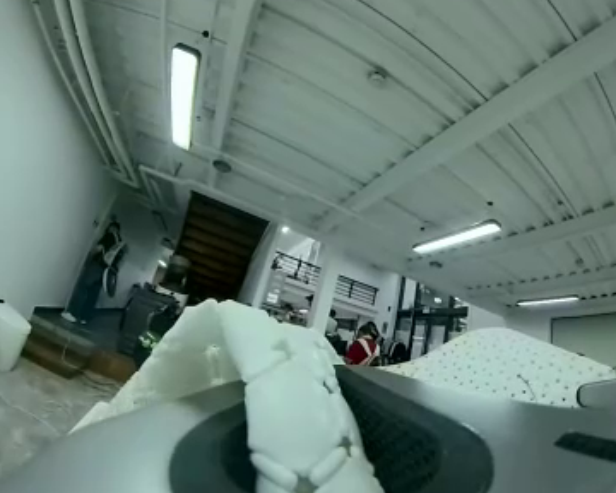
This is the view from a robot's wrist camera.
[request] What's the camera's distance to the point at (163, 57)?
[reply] Approx. 1.63 m
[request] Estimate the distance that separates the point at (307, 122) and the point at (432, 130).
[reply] Approx. 1.05 m
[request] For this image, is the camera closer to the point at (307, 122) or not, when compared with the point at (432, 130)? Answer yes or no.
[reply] No
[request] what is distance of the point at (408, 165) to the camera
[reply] Approx. 2.15 m
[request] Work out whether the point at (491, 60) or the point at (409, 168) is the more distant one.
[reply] The point at (409, 168)
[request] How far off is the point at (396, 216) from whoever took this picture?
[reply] Approx. 3.16 m
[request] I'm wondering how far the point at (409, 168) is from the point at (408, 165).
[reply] Approx. 0.05 m
